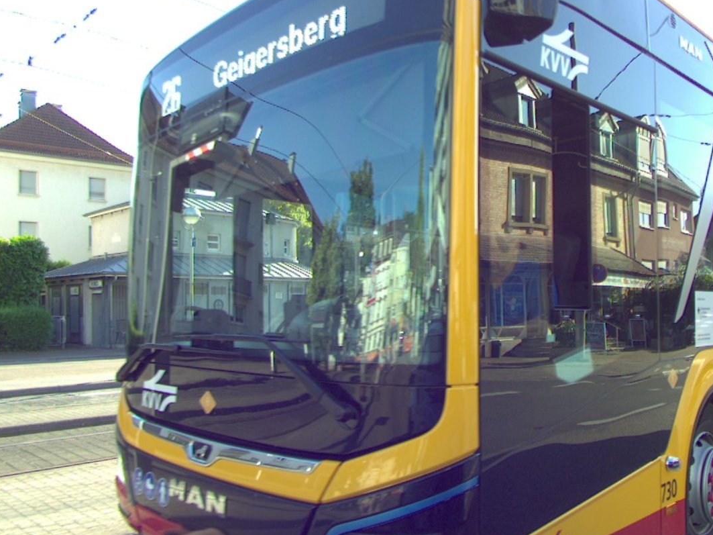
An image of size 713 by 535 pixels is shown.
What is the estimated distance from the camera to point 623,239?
725cm

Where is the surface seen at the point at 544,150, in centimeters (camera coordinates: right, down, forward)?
(107, -64, 386)

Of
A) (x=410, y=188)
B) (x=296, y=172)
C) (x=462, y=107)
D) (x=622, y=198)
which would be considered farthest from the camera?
(x=622, y=198)

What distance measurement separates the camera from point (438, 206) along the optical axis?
2.36 m

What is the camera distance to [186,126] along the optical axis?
11.1 ft

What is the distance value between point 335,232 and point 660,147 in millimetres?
2185

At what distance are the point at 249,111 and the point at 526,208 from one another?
1557mm

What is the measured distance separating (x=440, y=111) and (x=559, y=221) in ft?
4.54

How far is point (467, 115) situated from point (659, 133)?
213 centimetres

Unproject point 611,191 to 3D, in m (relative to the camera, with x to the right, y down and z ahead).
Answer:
(2.69, -0.77, 7.19)

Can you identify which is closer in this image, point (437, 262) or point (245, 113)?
point (437, 262)

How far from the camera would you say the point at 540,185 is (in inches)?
154

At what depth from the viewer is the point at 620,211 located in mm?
7653

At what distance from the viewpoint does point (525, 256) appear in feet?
11.7

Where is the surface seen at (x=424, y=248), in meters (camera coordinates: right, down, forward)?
(0.24, -0.07, 2.41)

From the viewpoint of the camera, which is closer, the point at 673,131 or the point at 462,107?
the point at 462,107

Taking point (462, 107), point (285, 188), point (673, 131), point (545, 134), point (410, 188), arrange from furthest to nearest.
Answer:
point (410, 188) → point (285, 188) → point (673, 131) → point (545, 134) → point (462, 107)

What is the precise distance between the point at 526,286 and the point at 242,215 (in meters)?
2.25

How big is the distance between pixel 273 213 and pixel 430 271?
2.53 m

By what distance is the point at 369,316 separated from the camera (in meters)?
2.52

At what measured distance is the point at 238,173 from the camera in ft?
10.9

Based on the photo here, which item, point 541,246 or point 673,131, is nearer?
point 541,246

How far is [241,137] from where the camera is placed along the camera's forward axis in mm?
3338
